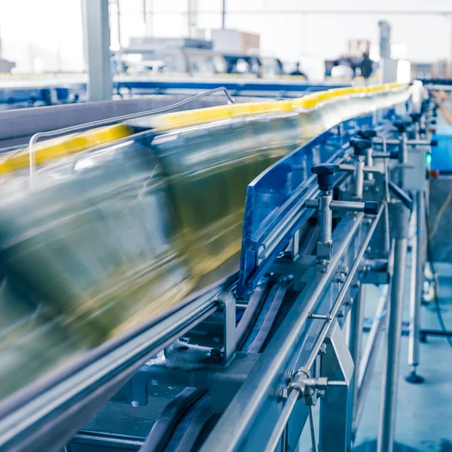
Q1. Check the photo: how much farther is the steel leg at pixel [416, 289] than the blue metal guard panel at pixel [285, 201] (m)? Round it. Number only.
A1. 2.3

Q2. Would you say the spot at [21, 310] or the metal clamp at pixel [328, 209] is farther from the camera?
A2. metal clamp at pixel [328, 209]

Q3. Camera-wise, the spot at [213, 203] or the spot at [62, 143], which is closer?
A3. spot at [62, 143]

Q4. does the camera sit more than 2 metres from the spot at [172, 280]
A4. Nope.

